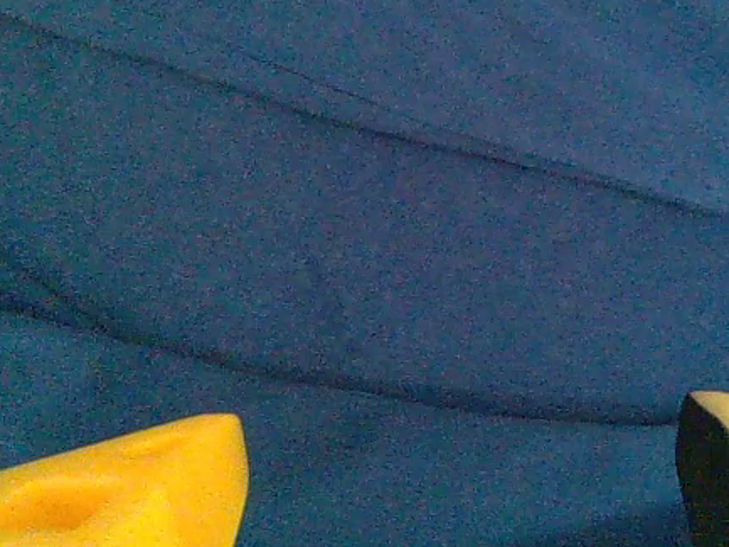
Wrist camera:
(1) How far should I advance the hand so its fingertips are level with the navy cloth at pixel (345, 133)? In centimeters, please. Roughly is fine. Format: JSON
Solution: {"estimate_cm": 9}
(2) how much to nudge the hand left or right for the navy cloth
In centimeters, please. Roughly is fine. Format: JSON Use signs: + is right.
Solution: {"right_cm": -3}
